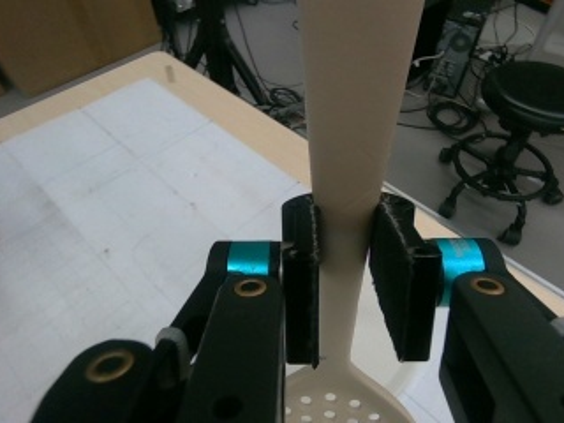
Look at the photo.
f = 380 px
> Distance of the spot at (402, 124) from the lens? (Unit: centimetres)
162.0cm
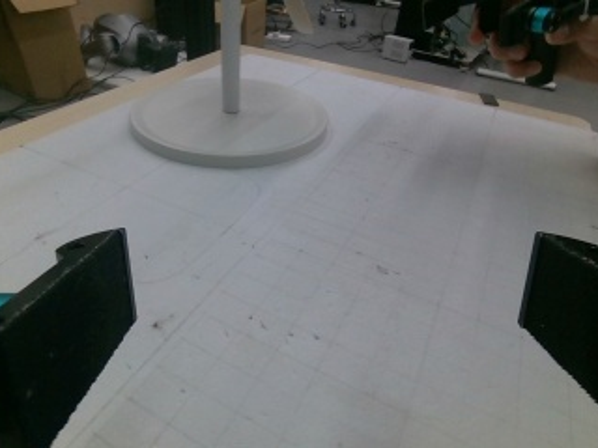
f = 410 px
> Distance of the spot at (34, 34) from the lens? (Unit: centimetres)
175.0cm
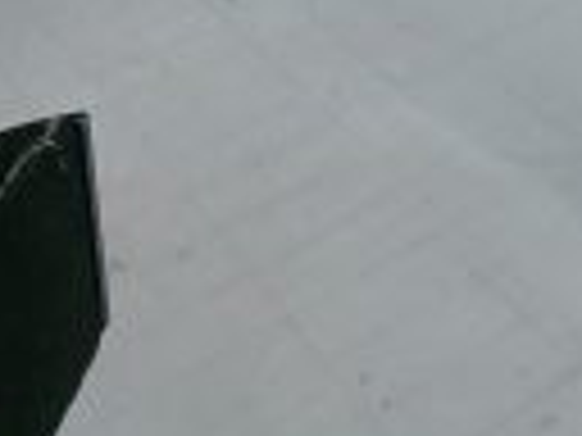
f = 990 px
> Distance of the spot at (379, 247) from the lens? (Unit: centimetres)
27.5cm
